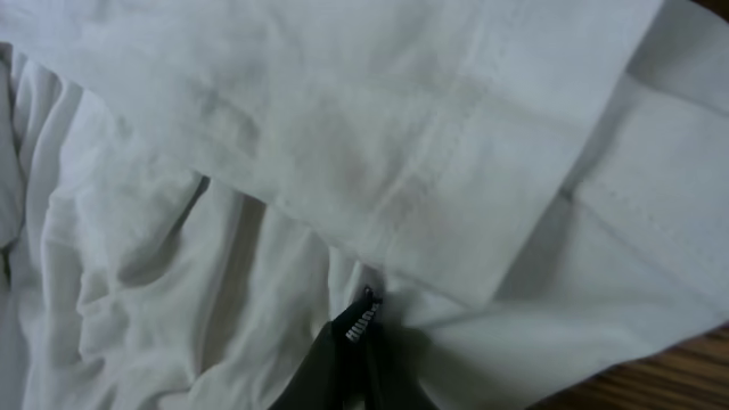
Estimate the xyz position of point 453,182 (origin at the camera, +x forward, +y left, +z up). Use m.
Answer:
(0.079, -0.020, 0.005)

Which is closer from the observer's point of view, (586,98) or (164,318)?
(586,98)

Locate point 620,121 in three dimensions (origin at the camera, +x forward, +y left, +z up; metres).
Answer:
(0.071, -0.051, 0.016)

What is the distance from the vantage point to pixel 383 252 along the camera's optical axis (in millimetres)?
84

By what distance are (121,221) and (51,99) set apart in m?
0.095

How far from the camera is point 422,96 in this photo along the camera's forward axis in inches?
3.26

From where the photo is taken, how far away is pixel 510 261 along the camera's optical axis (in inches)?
3.03

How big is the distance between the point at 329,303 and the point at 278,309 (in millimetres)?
16

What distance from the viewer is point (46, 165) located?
176mm

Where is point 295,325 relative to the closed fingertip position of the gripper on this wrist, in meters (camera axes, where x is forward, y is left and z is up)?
(0.012, 0.019, 0.000)

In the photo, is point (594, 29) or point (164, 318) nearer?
point (594, 29)

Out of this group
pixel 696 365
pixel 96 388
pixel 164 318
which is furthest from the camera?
pixel 96 388

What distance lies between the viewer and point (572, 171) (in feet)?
0.245

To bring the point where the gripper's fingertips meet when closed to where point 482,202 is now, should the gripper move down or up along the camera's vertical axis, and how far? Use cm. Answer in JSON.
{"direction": "up", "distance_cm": 3.5}

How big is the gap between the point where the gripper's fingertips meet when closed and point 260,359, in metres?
0.036

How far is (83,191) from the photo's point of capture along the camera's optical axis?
15.4cm

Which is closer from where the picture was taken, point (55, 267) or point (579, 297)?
point (579, 297)

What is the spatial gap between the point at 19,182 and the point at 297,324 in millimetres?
186

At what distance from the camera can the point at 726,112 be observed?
2.57 inches

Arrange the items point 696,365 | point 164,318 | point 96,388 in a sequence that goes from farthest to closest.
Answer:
point 96,388, point 164,318, point 696,365

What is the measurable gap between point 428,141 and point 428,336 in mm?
48

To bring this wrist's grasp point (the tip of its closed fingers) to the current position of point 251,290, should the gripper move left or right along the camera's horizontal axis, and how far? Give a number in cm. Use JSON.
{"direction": "left", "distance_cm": 3.4}

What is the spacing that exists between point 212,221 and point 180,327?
1.48 inches

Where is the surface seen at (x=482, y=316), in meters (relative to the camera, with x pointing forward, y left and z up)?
(0.084, -0.028, -0.026)

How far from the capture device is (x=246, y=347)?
11.2 cm

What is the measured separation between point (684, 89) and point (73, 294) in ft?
0.704

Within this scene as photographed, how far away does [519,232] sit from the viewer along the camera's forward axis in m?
0.076
